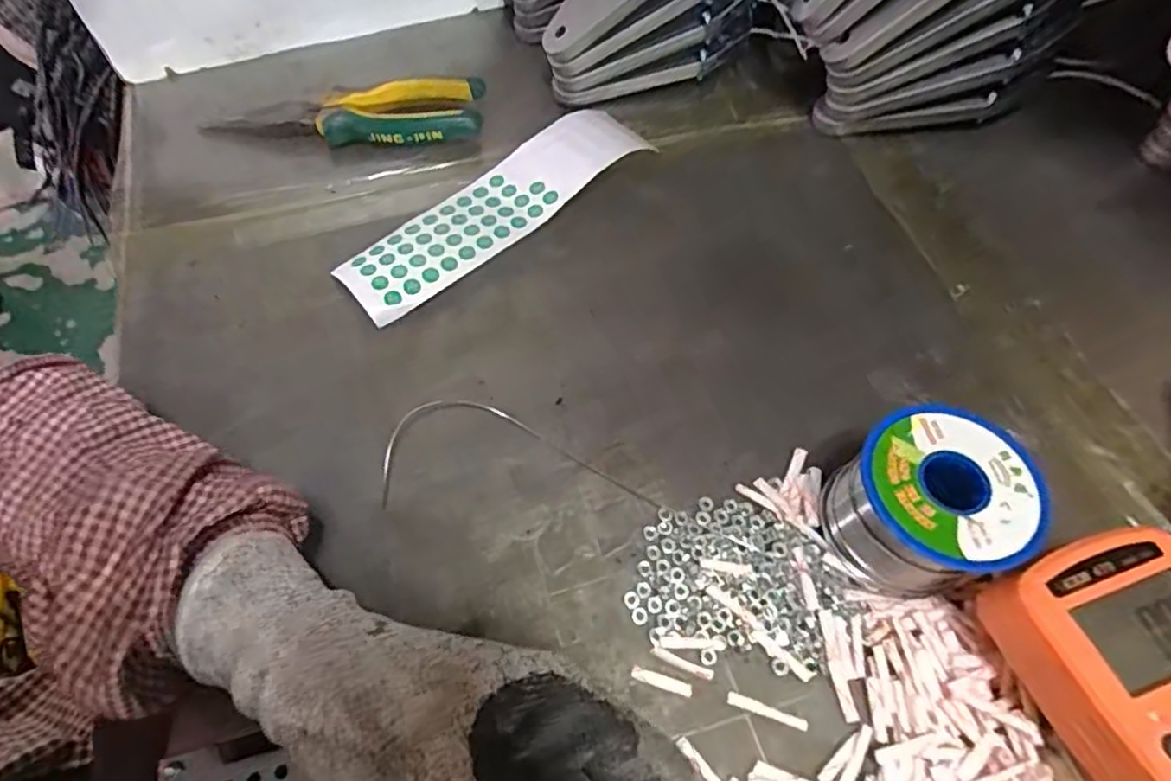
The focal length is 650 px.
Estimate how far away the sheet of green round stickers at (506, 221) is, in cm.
40.0
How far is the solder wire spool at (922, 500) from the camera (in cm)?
27.5
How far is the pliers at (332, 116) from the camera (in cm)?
44.2
